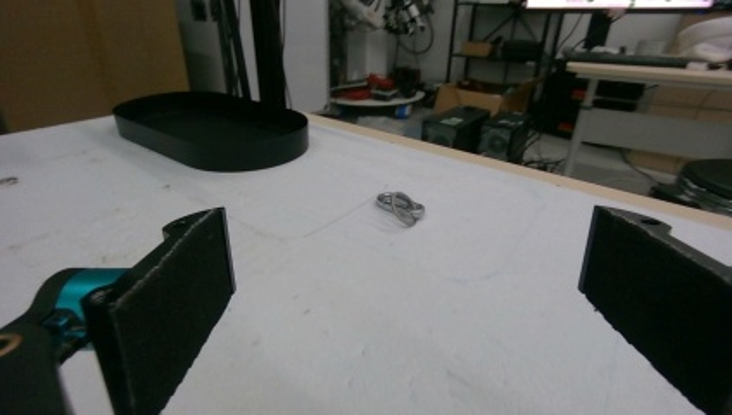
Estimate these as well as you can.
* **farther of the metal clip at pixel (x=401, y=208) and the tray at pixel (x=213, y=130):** the tray
